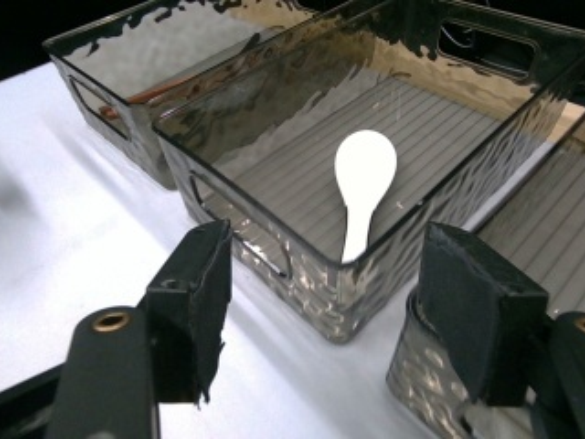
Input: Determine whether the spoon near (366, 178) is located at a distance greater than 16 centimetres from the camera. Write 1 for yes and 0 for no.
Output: 1
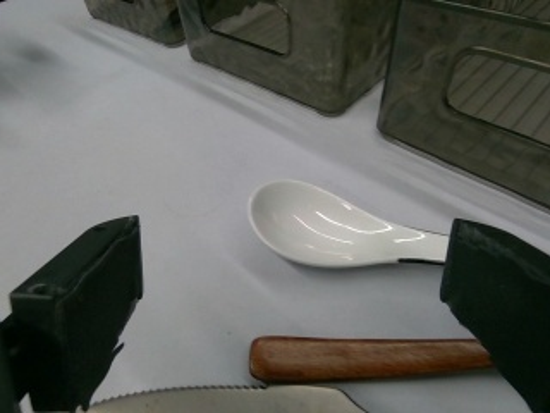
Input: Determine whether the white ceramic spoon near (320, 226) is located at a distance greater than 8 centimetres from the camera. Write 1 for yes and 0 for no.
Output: 1
